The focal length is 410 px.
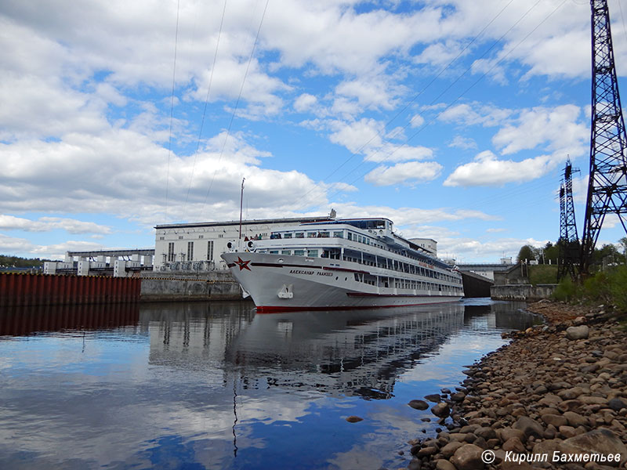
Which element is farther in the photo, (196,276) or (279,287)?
(196,276)

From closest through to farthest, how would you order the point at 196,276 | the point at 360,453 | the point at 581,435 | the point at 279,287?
the point at 581,435, the point at 360,453, the point at 279,287, the point at 196,276

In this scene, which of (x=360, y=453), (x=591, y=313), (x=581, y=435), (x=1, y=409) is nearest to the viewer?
(x=581, y=435)

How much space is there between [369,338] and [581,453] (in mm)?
15510

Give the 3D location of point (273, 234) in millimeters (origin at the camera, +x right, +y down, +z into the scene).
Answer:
(-4045, -40, 41562)

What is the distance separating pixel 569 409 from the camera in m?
7.02

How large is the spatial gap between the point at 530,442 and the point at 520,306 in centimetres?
6072

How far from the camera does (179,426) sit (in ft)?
24.6

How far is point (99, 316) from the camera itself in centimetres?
3070

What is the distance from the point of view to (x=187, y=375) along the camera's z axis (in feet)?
37.6

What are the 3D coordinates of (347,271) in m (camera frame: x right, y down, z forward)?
(3.26, 3.48, 38.88)

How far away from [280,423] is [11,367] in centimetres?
928

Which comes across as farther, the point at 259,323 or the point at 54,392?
the point at 259,323

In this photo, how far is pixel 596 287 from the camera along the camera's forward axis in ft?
101

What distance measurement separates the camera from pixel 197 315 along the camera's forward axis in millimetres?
35281

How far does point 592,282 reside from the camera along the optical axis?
31.8 metres

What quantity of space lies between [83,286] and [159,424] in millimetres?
40886

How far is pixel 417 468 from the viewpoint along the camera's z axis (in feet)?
18.9

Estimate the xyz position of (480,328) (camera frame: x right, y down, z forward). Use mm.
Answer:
(11249, 6326, 27469)

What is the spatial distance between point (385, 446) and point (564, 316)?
93.0 feet

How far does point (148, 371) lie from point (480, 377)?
9.59m

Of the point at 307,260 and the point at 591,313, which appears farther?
the point at 307,260

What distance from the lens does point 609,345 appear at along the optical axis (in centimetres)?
1234
